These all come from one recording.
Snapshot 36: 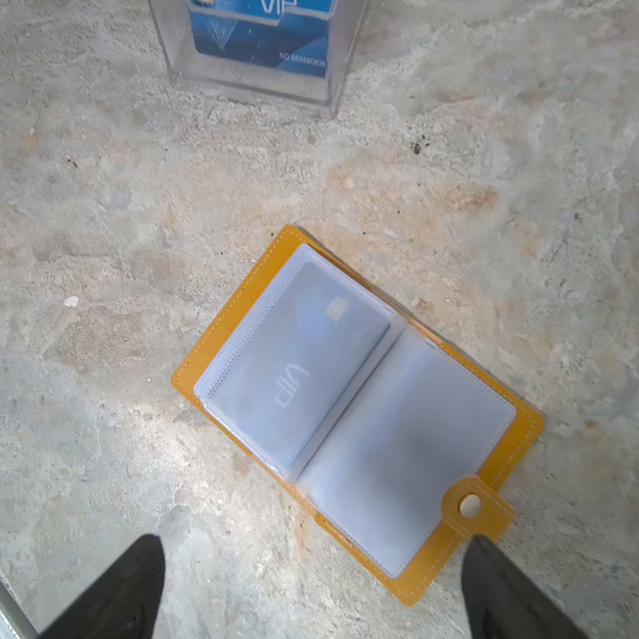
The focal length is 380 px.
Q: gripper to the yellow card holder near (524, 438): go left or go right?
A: right
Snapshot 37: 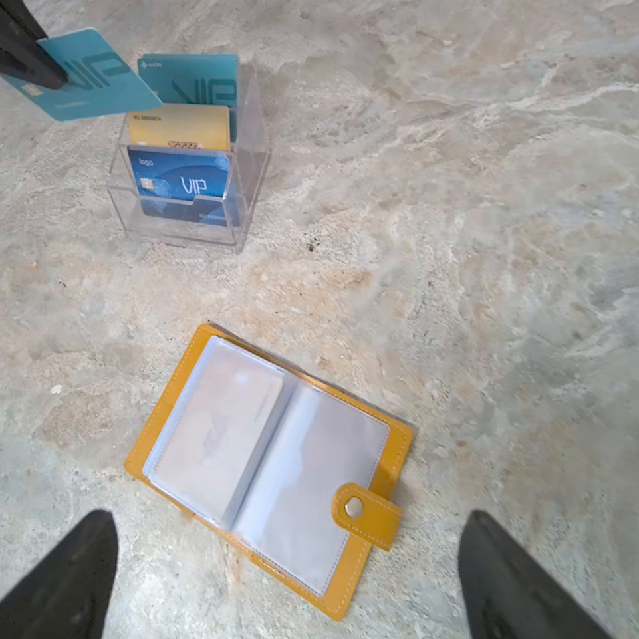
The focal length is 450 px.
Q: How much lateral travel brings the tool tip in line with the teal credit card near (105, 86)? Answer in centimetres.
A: left: 9.2 centimetres
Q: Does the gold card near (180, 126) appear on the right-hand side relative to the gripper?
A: no
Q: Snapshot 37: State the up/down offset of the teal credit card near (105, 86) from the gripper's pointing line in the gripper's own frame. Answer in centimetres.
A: up: 6.6 centimetres
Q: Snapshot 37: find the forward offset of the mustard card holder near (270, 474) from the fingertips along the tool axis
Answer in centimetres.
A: 13.5 centimetres
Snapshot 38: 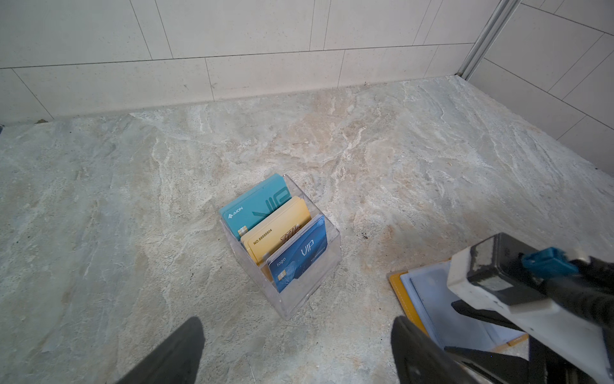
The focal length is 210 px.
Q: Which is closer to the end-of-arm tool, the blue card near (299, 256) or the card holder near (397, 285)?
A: the blue card
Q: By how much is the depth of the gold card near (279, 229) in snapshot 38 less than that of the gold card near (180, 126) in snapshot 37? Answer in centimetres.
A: 9.1 centimetres
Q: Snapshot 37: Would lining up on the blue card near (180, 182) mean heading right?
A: no
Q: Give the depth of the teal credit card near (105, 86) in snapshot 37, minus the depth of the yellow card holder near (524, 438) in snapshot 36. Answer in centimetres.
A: 6.6 centimetres
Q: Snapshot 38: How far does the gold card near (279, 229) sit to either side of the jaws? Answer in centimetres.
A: left: 1.7 centimetres
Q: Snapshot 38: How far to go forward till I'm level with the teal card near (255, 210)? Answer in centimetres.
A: 16.3 centimetres
